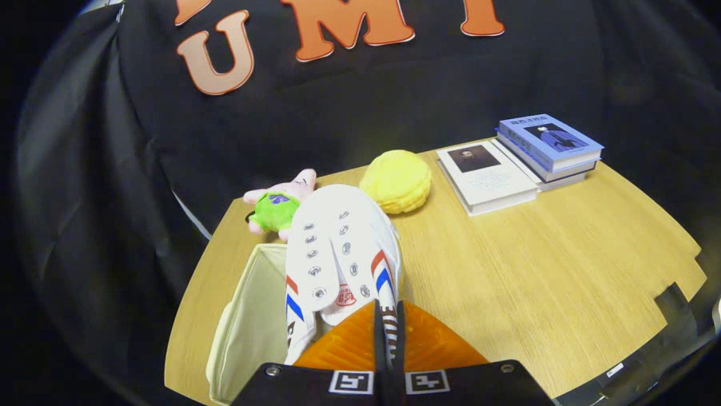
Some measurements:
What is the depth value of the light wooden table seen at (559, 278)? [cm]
About 30.5 centimeters
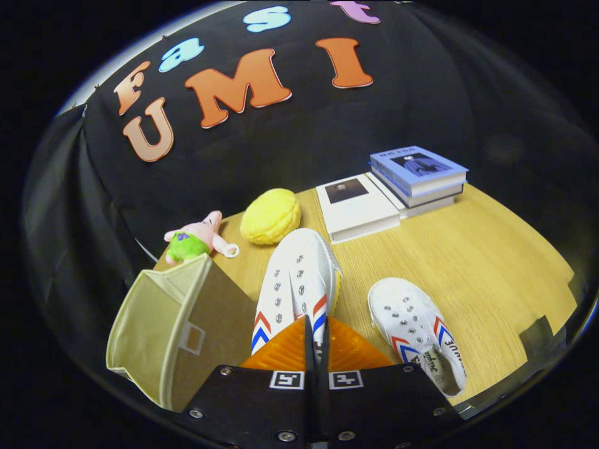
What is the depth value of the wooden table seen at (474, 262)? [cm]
About 25.4 centimeters
